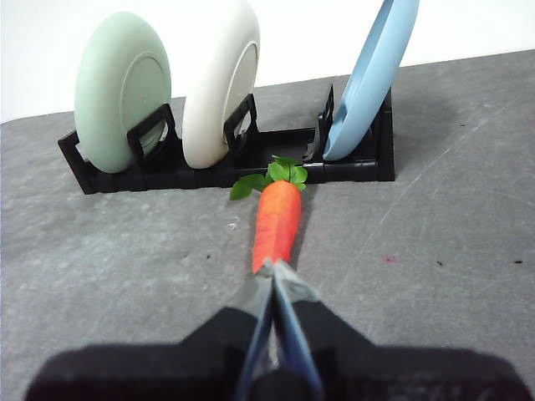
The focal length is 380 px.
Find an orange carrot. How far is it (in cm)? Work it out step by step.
Location: (279, 205)
Edges: (256, 225), (297, 230)
Apparent size = √((297 - 256)² + (230 - 225)²) = 41 px
Physical size ≈ 3.6 cm
Distance = focal length × physical size / apparent size = 380 × 3.6 / 41 = 33.4 cm
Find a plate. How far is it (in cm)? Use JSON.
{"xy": [123, 79], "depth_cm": 41.8}
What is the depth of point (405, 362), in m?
0.06
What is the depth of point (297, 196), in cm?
35.4
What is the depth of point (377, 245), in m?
0.32
